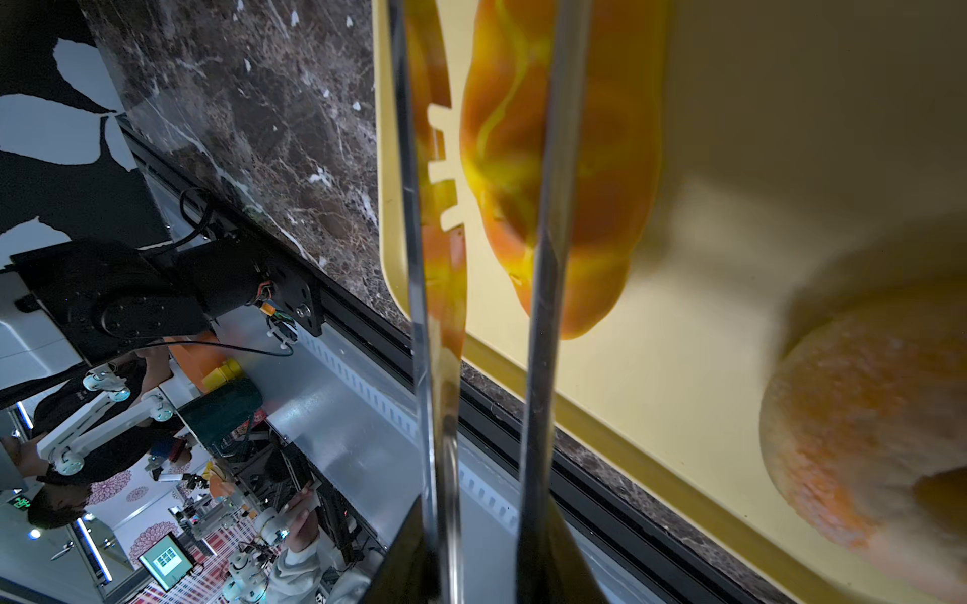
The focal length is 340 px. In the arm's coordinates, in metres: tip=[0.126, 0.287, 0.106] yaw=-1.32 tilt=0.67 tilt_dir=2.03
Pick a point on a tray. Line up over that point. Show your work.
Tray: pixel (811, 208)
Where the gripper would land: (597, 344)
Offset right in the image ≈ 0.045 m
Offset up in the image ≈ 0.066 m
Image right, in the arm's axes = (cos(yaw), sin(yaw)) = (cos(-1.32), sin(-1.32)) = (0.248, -0.969)
Image up, in the arm's axes = (-sin(yaw), cos(yaw)) = (0.969, 0.248)
Move = offset right × image right + offset up × image up = 0.045 × (0.248, -0.969) + 0.066 × (0.969, 0.248) = (0.075, -0.027) m
New position = tip + move = (0.126, 0.287) + (0.075, -0.027) = (0.201, 0.260) m
Length of the move = √(0.075² + (-0.027)²) = 0.080 m
Lined up to begin with (within 0.02 m)? 0.080 ≥ 0.02, so no
